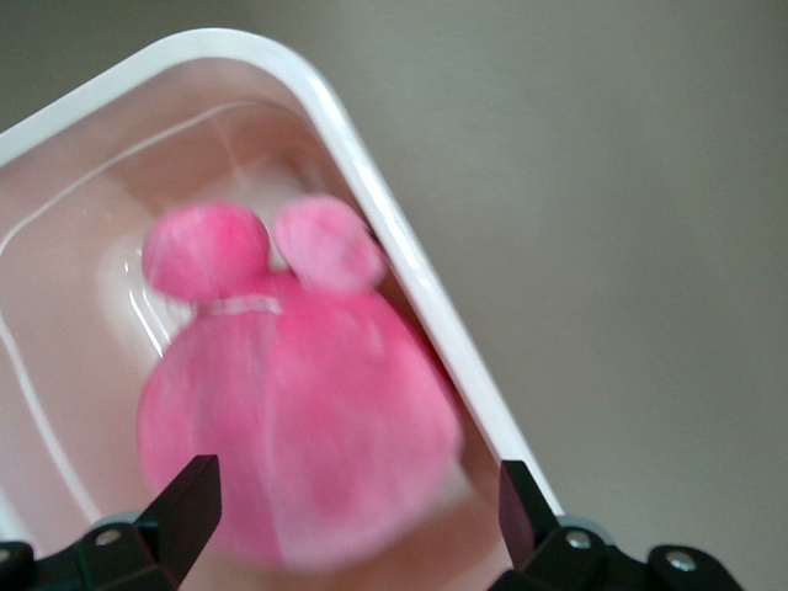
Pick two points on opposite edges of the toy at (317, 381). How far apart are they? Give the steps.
Actual size ≈ 13.6 cm
Edge pixels: (142, 395), (439, 373)
Size in the image = √((439 - 142)² + (395 - 373)²) = 298 px
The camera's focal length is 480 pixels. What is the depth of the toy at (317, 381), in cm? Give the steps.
Depth = focal length × actual size / size in the image = 480 × 13.6 / 298 = 21.9 cm
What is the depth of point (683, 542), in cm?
33.8
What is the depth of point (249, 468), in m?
0.201
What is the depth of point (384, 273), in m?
0.225
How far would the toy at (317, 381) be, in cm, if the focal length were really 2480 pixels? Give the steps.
Depth = focal length × actual size / size in the image = 2480 × 13.6 / 298 = 113.2 cm
